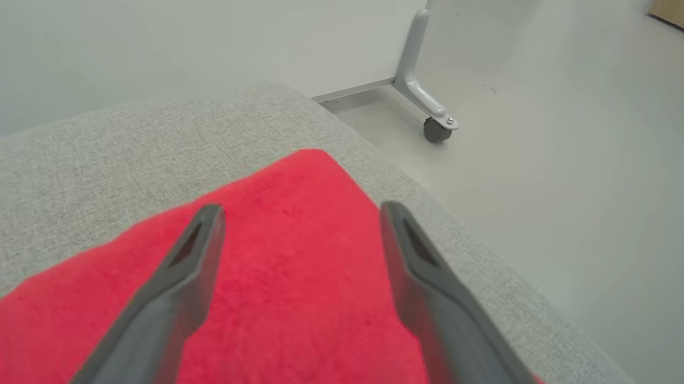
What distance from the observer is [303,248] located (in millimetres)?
172

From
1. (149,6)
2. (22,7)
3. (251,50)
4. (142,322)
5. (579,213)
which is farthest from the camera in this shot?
(579,213)

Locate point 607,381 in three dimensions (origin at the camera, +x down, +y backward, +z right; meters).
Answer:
(0.096, -0.218, 0.134)

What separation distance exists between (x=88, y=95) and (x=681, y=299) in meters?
1.052

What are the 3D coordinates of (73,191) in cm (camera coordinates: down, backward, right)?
(0.0, -24.0, -18.0)

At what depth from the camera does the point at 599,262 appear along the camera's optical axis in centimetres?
75.6

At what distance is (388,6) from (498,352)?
87.5 cm

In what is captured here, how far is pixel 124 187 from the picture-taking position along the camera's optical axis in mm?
250

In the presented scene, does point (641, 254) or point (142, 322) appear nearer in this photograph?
point (142, 322)

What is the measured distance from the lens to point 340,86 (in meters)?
0.922

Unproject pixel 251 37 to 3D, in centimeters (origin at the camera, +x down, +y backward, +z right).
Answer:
(-28.7, -70.2, -16.8)

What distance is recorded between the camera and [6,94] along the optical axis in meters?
0.508

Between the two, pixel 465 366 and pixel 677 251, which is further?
pixel 677 251

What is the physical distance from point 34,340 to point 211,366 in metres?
0.065

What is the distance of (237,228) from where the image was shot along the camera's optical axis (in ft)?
0.557

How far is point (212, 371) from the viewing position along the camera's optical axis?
13.4cm

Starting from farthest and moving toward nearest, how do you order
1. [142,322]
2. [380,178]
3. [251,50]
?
[251,50] → [380,178] → [142,322]

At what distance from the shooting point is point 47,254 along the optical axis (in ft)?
0.672

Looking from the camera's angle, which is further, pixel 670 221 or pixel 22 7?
pixel 670 221

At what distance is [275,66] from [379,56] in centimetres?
26.4

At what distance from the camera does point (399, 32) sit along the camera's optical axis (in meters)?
0.904

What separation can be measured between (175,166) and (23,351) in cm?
16.7

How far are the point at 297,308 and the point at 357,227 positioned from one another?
52 mm
